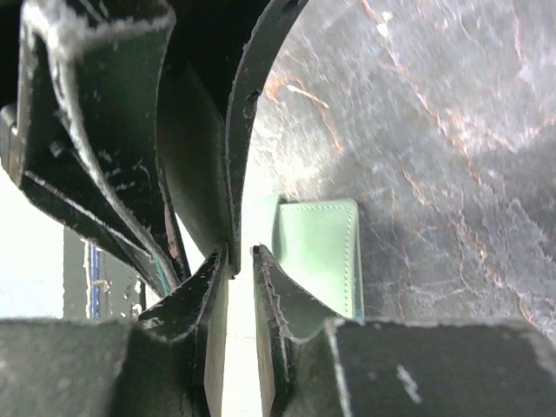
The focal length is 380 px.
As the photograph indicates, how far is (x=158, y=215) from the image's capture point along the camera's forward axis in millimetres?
109

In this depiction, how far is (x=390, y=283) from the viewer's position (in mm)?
192

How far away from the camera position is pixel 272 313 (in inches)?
3.22

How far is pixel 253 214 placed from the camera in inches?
9.41

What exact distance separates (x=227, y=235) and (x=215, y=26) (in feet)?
0.244

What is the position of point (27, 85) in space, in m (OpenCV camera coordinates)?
(-0.051, -0.025, 0.072)

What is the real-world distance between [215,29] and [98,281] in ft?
0.941

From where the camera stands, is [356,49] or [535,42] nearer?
[535,42]

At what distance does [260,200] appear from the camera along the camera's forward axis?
0.782ft

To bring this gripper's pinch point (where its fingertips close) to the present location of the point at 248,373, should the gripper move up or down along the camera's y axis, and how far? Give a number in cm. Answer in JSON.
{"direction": "down", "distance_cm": 8.4}

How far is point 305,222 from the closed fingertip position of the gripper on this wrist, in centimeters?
7.1

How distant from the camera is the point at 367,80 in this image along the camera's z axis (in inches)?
8.35

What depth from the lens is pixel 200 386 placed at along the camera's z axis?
0.059 m

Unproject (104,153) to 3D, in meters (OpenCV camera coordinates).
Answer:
(-0.038, -0.012, 0.080)

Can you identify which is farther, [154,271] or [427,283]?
[427,283]

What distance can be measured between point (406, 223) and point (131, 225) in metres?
0.137

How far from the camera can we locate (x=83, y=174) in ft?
0.389

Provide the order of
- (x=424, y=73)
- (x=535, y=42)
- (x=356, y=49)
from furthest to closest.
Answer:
(x=356, y=49) > (x=424, y=73) > (x=535, y=42)

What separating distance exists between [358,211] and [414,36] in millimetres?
95

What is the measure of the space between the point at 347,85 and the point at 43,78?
0.578 feet

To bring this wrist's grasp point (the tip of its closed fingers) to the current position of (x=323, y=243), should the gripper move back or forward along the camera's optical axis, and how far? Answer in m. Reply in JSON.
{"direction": "forward", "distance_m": 0.056}

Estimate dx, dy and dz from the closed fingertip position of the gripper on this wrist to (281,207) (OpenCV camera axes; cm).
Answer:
(1.7, -1.8, 7.6)

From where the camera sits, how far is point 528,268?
16.4 cm

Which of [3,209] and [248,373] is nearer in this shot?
[248,373]

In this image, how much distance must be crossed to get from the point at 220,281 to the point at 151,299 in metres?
0.203

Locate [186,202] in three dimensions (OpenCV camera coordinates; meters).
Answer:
(-0.037, -0.002, 0.148)

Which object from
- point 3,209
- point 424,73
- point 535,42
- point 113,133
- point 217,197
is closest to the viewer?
point 113,133
